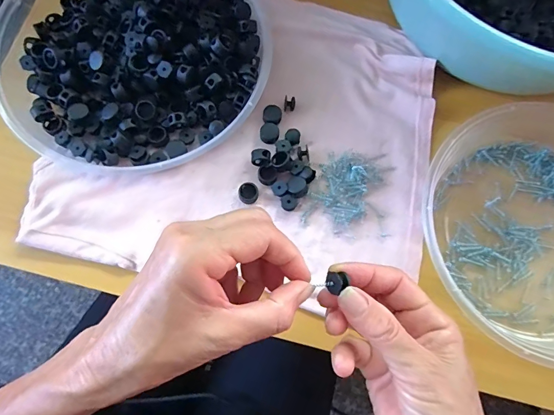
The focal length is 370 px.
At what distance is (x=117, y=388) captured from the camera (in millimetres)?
183

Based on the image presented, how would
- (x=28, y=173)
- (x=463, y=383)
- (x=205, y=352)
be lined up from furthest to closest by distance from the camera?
(x=28, y=173), (x=463, y=383), (x=205, y=352)

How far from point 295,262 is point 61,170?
233 mm

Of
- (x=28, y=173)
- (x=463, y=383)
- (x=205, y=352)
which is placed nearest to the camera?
(x=205, y=352)

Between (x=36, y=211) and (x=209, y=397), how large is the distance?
0.250 m

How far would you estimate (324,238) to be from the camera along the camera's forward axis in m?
0.314

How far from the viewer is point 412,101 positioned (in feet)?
1.122

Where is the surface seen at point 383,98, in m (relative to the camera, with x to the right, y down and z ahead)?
(0.099, -0.102, 0.347)

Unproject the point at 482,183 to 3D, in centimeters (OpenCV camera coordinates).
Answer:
(18.1, -2.1, 33.0)

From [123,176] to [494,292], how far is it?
32.6 cm

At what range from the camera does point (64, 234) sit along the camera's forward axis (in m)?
0.296

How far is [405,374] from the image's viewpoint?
0.198m

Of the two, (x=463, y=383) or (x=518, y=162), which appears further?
(x=518, y=162)

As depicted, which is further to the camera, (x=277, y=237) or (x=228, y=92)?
(x=228, y=92)

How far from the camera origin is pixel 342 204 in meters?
0.316

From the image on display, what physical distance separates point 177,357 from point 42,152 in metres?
0.237

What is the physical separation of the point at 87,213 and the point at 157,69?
13.4 centimetres

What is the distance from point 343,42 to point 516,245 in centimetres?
23.8

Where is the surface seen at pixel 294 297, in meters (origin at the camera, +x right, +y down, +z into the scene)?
(0.009, 0.049, 0.202)

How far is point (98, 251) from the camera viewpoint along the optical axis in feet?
0.967

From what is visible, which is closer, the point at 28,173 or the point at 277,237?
the point at 277,237

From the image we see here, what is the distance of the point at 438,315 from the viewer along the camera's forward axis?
0.734 feet

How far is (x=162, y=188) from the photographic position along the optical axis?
0.316 meters
